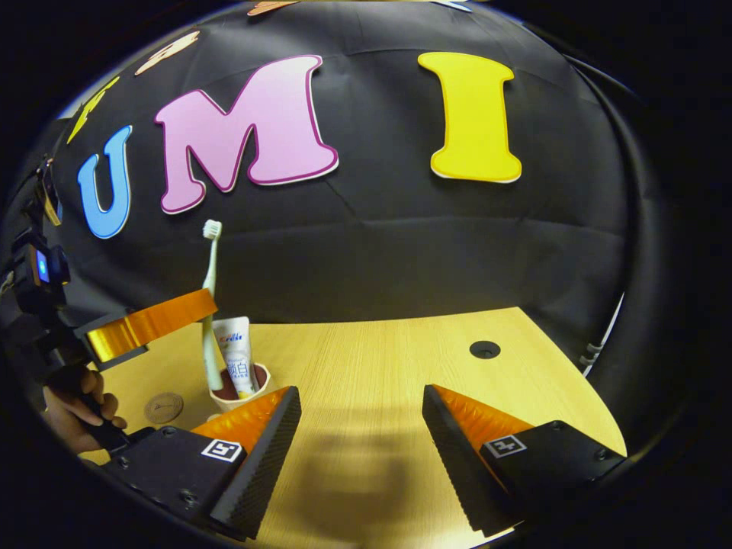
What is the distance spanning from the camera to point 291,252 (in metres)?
0.426

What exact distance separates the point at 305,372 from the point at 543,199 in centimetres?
55.0

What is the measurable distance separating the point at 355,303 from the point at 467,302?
23.0 centimetres

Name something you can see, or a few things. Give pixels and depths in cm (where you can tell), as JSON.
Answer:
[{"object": "coaster", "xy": [163, 408]}, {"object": "cup", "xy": [230, 400]}, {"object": "toothpaste", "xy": [235, 351], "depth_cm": 23.6}, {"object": "table", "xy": [386, 359], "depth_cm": 37.4}]

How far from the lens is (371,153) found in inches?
13.50

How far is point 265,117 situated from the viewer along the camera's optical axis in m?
0.298

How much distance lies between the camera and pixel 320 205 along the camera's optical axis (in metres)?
0.381

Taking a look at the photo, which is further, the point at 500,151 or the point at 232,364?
the point at 500,151

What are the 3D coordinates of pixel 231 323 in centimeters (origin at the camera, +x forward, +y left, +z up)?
(24.5, 15.3, -6.3)

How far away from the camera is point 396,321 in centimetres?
49.6

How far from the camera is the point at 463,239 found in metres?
0.411

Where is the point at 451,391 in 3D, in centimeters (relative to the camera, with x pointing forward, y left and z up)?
(12.3, -5.1, -7.7)

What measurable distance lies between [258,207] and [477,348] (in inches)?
17.97

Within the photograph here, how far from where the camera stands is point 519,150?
31.7cm

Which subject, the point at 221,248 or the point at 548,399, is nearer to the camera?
the point at 548,399

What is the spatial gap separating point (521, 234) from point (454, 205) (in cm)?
15.1

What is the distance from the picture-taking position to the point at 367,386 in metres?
0.314

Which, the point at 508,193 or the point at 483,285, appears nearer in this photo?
the point at 508,193
